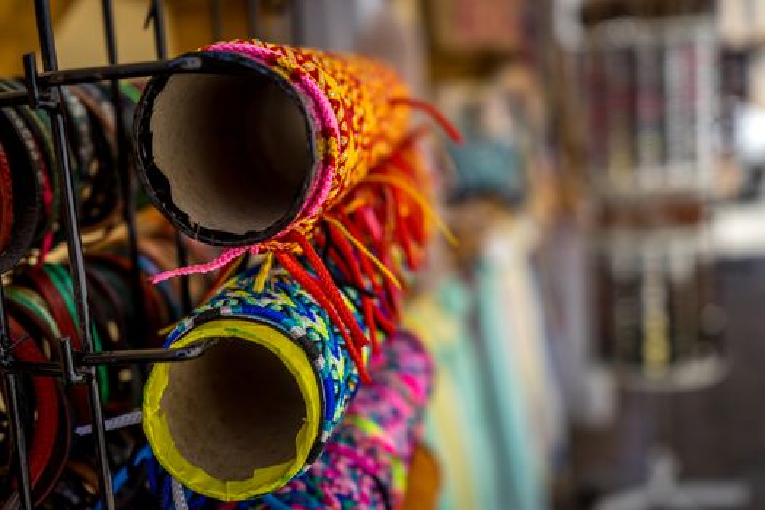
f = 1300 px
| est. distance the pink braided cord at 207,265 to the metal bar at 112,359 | 1.8 inches |
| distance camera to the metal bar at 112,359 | 17.8 inches |
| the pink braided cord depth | 17.7 inches |
